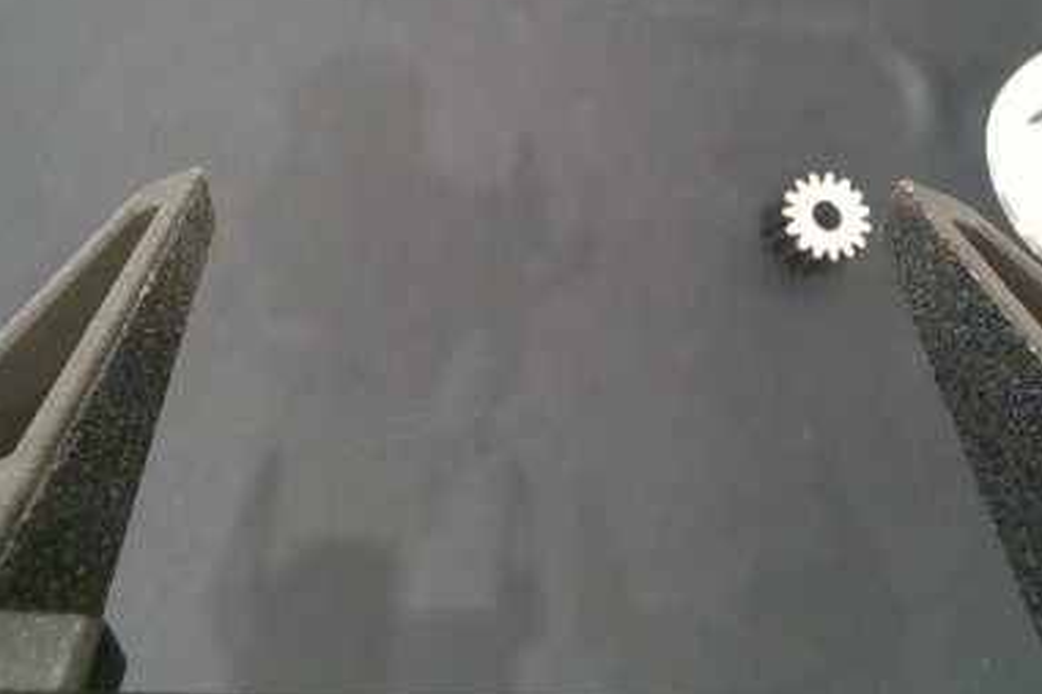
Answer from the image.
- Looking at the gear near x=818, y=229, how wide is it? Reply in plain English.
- I'd say 46mm.
